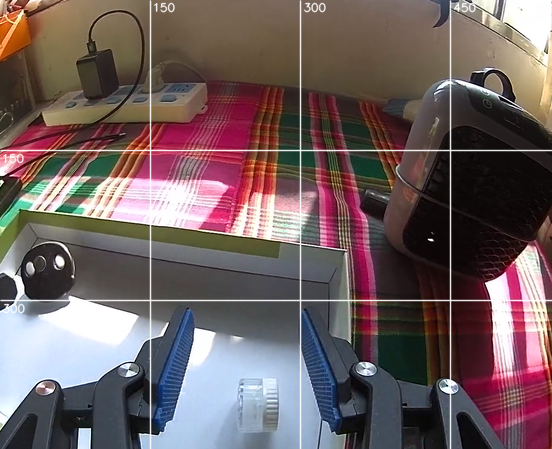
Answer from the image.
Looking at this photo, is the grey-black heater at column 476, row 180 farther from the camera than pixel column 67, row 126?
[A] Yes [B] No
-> [B]
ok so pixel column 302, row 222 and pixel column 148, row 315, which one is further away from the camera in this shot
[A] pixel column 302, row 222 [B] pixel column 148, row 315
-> [A]
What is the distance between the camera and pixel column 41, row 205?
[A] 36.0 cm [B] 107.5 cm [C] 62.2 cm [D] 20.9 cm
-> [D]
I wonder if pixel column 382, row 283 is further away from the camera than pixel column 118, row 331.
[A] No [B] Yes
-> [B]
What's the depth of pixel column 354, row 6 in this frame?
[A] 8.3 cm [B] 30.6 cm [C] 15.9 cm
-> [B]
